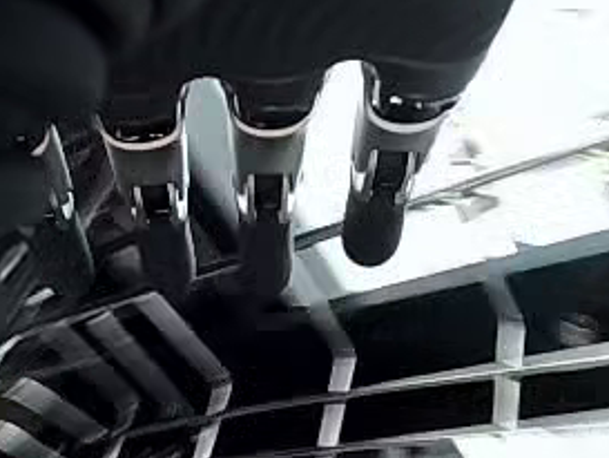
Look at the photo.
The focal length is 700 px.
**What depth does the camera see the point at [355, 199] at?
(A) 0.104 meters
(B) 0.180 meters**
(B) 0.180 meters

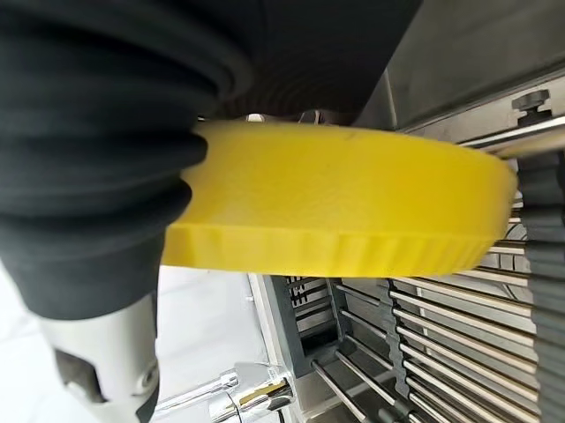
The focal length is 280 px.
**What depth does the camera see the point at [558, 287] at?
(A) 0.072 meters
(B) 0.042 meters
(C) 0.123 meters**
(C) 0.123 meters

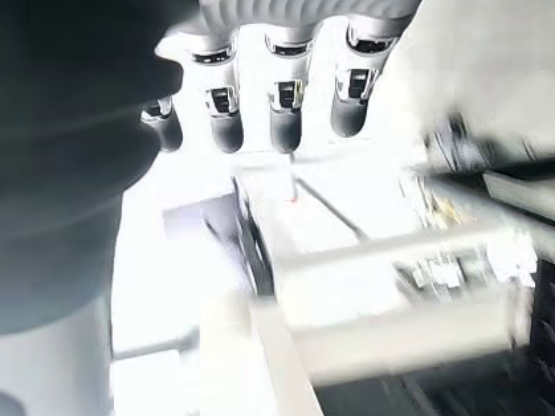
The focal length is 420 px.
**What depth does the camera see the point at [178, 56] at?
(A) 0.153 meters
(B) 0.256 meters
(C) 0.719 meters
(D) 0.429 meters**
(A) 0.153 meters

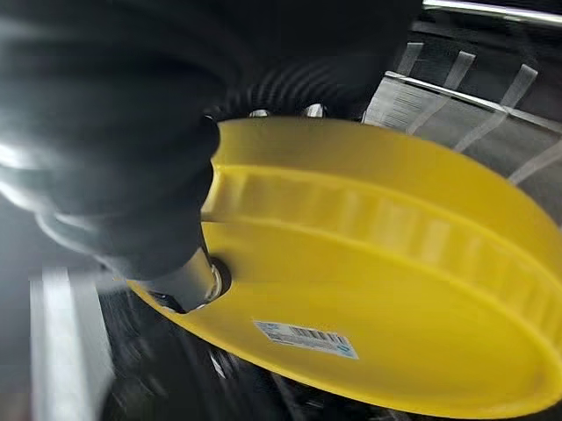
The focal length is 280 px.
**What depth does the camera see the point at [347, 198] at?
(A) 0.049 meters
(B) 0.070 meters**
(B) 0.070 meters

